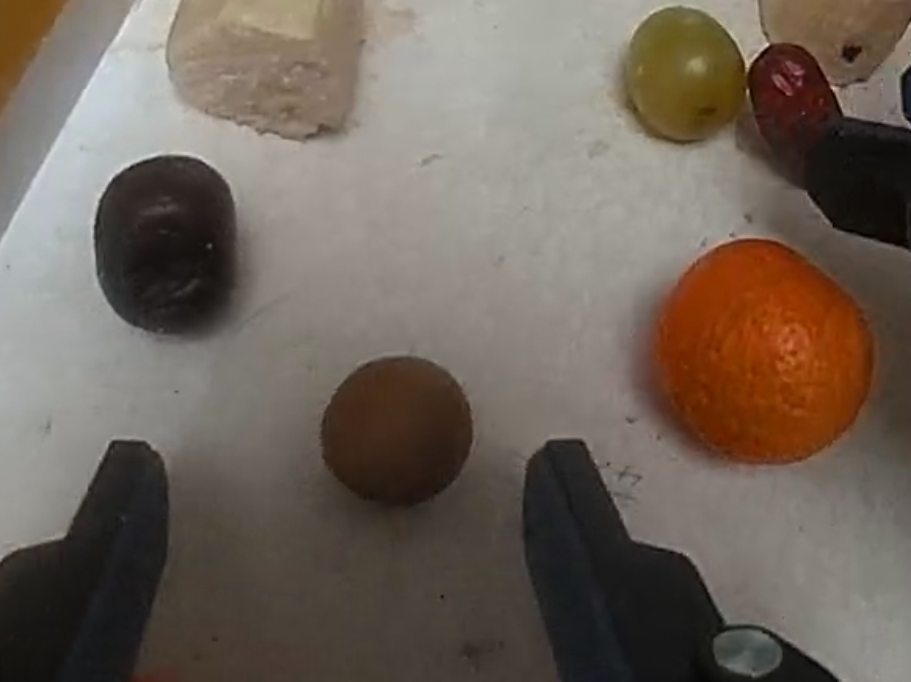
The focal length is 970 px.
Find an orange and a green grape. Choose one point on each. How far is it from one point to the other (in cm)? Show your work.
Orange: pixel (761, 350), depth ≈ 12.6 cm
Green grape: pixel (682, 60), depth ≈ 16.8 cm
Difference in the image plane ≈ 4.8 cm
Depth difference = 16.8 - 12.6 = 4.2 cm
Straight-line distance = sqrt(difference in the image plane^2 + depth difference^2) = sqrt(4.8^2 + 4.2^2) = 6.4 cm
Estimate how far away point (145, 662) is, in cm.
12.3
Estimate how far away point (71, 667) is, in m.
0.076
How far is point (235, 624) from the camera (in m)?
0.127
